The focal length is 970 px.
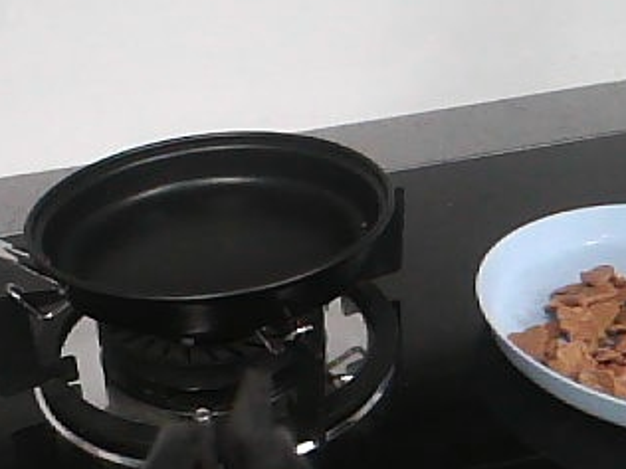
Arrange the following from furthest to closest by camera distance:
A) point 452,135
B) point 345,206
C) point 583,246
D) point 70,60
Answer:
point 452,135 > point 70,60 > point 583,246 > point 345,206

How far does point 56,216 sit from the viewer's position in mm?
448

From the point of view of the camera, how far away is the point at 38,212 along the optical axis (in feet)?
1.45

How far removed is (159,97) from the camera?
70.0 centimetres

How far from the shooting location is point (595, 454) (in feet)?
1.34

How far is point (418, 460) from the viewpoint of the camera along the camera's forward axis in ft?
1.34

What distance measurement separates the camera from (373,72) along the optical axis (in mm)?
740

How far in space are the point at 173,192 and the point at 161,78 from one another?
220 millimetres

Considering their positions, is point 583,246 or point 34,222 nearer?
point 34,222

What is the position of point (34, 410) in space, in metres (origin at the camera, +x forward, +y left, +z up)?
(0.446, 0.131, -0.083)

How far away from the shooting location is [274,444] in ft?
0.36

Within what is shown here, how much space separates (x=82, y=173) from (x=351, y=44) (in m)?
0.31

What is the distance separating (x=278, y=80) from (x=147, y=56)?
9.9cm

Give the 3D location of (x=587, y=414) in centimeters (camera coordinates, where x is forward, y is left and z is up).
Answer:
(43.2, -11.9, -7.9)

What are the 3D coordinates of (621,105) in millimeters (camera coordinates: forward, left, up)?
(751, -227, 95)

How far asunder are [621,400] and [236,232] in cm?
18.9

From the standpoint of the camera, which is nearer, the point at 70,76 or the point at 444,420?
the point at 444,420

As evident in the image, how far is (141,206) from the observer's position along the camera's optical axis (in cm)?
48.8

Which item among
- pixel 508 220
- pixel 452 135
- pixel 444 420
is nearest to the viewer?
pixel 444 420

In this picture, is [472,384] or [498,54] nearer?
[472,384]

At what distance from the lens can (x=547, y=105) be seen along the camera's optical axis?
30.01 inches

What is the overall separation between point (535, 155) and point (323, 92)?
0.534ft

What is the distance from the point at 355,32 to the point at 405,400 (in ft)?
1.17
